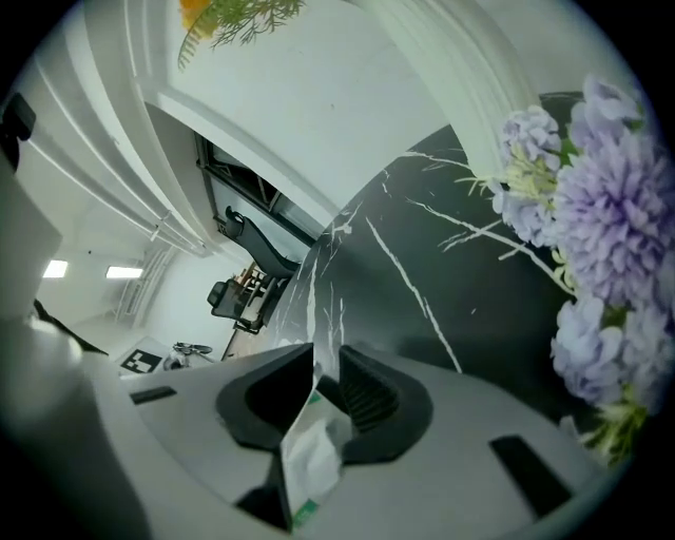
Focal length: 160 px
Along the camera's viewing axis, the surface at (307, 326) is 23cm out.
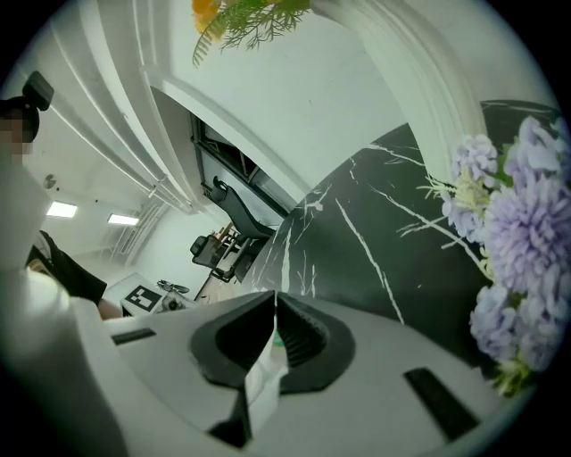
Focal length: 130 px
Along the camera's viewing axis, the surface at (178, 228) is 346cm out.
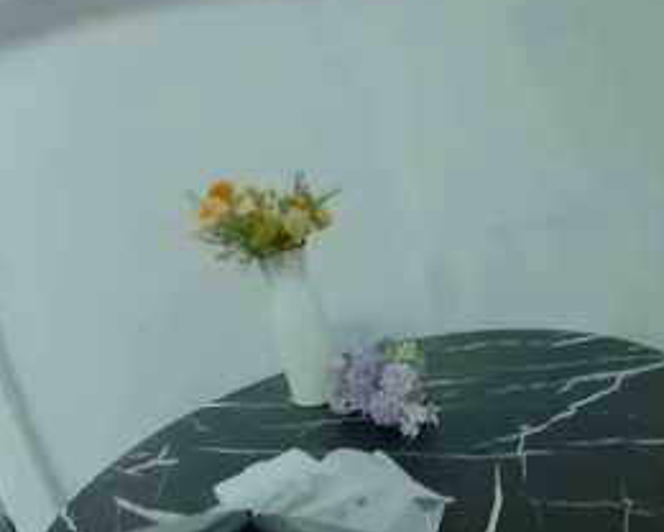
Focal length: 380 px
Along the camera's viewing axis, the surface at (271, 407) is 61cm out.
